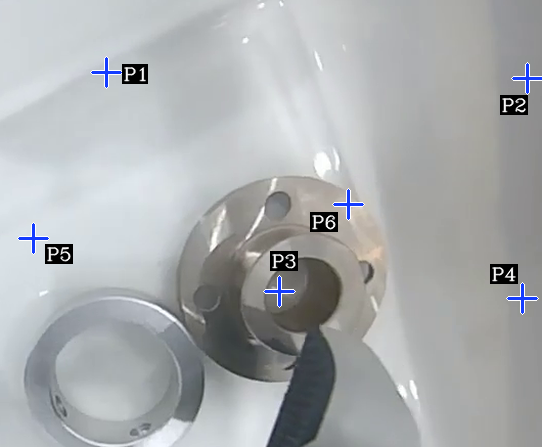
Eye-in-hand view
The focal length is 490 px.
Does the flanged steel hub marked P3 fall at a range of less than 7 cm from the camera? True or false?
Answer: False.
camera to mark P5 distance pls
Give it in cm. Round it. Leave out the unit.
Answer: 13
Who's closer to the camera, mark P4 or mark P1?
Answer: mark P1
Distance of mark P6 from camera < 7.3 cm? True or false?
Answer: False.
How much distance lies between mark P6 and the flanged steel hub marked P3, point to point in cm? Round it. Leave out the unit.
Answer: 3
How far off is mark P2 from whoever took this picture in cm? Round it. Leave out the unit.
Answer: 17
